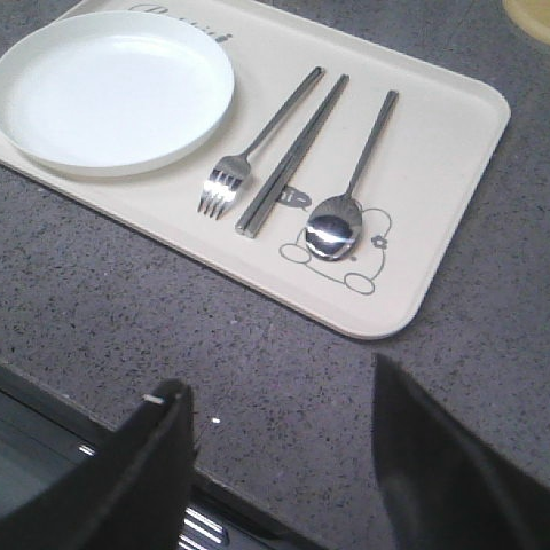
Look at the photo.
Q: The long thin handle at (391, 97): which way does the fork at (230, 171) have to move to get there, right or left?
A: Right.
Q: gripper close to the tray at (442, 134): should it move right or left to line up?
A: Right.
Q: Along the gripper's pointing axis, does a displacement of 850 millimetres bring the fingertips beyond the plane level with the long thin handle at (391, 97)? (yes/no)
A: Yes.
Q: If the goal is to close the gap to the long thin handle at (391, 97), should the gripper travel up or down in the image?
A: Up.
